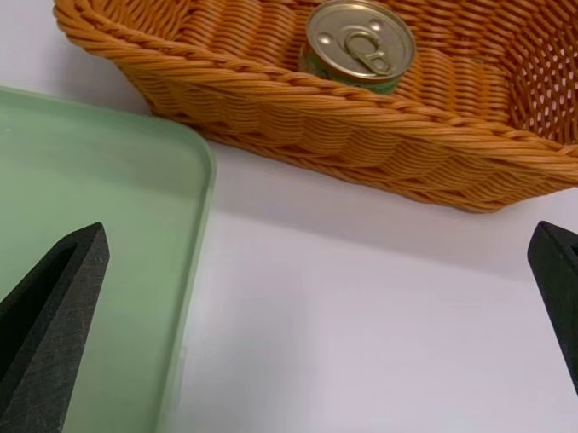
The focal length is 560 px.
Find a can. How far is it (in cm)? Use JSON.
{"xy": [361, 42], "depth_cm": 32.6}
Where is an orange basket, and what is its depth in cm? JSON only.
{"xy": [516, 84], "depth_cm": 37.3}
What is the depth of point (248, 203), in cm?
31.6
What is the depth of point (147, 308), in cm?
27.4
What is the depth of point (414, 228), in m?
0.325
